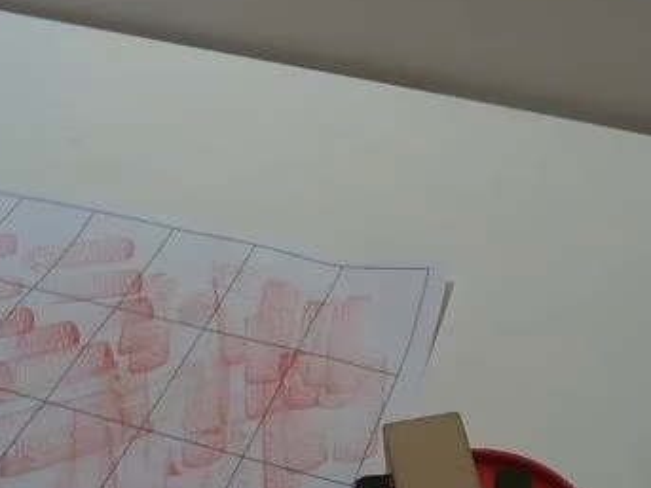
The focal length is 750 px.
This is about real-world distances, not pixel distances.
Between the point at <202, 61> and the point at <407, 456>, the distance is 10 inches.
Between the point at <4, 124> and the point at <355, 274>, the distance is 7 inches.
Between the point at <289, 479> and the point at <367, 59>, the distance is 8 inches.
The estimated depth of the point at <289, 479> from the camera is 8 inches.
